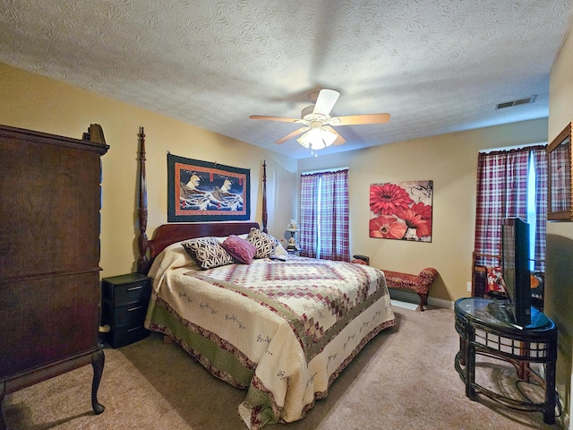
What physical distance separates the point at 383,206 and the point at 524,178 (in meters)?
1.76

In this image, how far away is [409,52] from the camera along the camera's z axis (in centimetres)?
184

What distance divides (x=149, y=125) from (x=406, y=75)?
289cm

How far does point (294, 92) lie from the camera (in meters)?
2.48

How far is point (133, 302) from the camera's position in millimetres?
2584

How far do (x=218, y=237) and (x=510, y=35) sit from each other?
3.53 meters

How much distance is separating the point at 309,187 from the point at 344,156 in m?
0.93

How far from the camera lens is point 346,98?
2578 mm

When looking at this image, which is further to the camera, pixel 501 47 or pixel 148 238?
pixel 148 238

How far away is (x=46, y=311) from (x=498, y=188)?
15.2 feet

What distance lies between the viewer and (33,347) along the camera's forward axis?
1388 millimetres

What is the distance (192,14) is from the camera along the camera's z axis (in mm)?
1531

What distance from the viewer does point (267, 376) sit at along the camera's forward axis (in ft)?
5.19

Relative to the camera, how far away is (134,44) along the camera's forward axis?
70.9 inches

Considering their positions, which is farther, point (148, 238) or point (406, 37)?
point (148, 238)

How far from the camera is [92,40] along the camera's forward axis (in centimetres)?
177

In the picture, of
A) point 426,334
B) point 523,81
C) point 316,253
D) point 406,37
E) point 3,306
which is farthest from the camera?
point 316,253

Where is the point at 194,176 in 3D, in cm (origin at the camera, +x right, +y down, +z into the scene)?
(-131, -56, 351)

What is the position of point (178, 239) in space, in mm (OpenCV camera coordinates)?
(-1431, 326, 3258)

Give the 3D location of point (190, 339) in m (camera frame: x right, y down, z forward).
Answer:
(-0.88, 1.14, 2.25)

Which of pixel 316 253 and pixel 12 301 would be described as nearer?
pixel 12 301

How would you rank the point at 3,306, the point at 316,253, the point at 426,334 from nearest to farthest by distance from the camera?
the point at 3,306 → the point at 426,334 → the point at 316,253

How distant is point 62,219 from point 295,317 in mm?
1570
